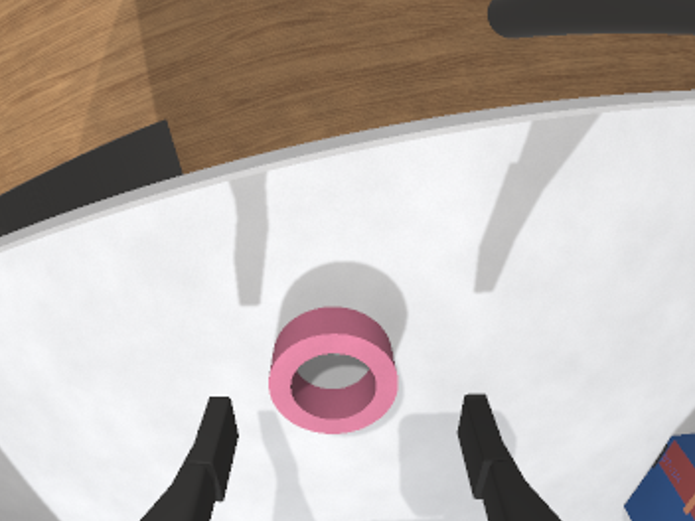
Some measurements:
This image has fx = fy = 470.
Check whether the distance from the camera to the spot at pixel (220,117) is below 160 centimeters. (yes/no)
yes

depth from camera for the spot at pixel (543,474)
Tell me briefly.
Estimated at 22.6 centimeters.

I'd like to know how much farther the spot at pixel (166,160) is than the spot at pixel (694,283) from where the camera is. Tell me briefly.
Around 61.5 centimeters, I think.

